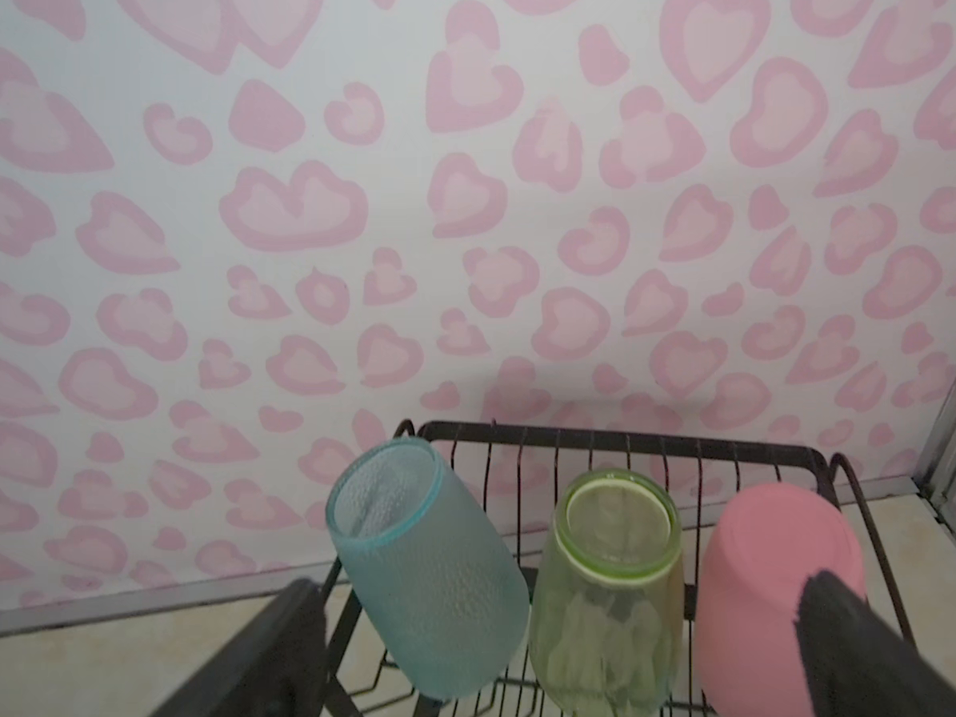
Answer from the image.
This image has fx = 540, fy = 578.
**Question:** After rotating the image 360 degrees, does the green tumbler at [605, 620] appear to the left of the racked pink tumbler at [781, 536]?
**Answer:** yes

**Question:** Which edge of the photo, left or right, is the racked pink tumbler at [781, 536] farther from?
**Answer:** left

